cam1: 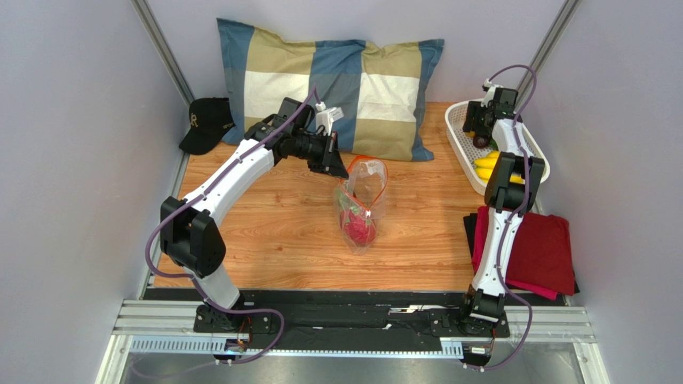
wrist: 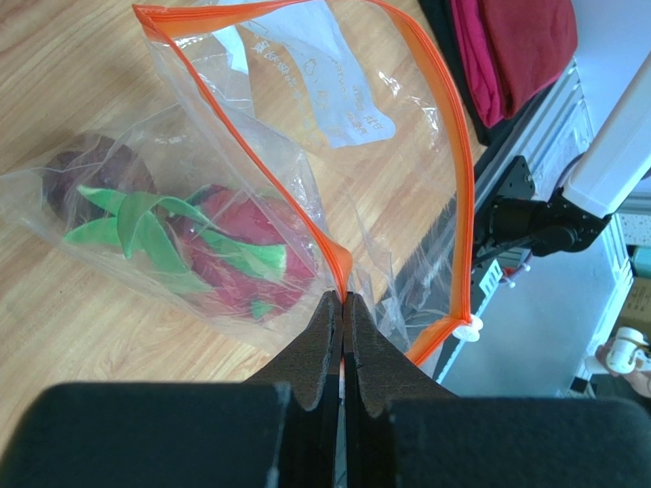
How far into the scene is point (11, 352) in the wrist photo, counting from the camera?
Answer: Roughly 276 millimeters
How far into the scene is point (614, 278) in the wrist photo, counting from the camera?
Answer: Roughly 901 millimeters
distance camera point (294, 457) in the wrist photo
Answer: Roughly 41 millimeters
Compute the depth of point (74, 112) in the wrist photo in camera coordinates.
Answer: Roughly 280 millimeters
